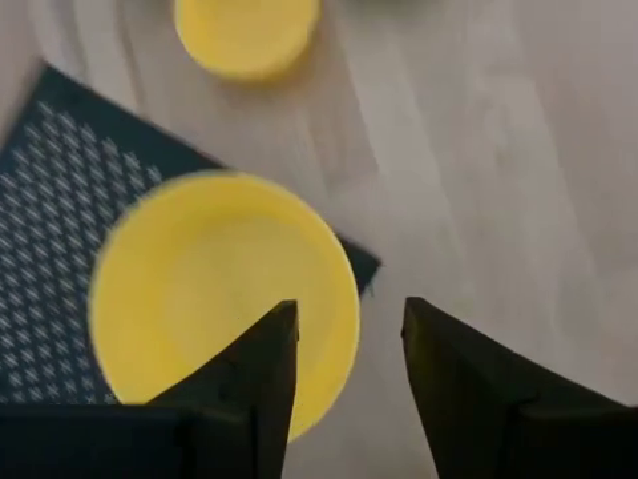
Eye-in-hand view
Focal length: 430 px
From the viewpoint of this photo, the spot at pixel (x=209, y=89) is 40 centimetres away.
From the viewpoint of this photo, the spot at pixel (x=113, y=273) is 19 centimetres away.
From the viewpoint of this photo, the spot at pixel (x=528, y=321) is 35 centimetres away.
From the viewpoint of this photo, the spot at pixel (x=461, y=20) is 37 centimetres away.
